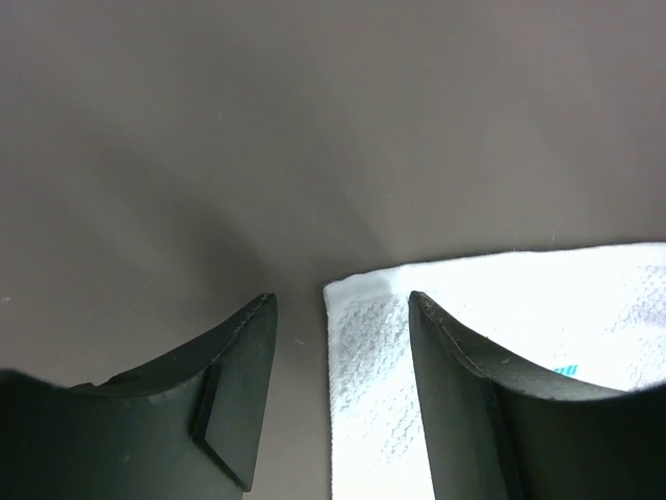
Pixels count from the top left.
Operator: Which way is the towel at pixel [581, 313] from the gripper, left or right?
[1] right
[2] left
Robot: [1]
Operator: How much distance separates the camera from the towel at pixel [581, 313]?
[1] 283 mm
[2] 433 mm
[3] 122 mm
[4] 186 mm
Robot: [4]
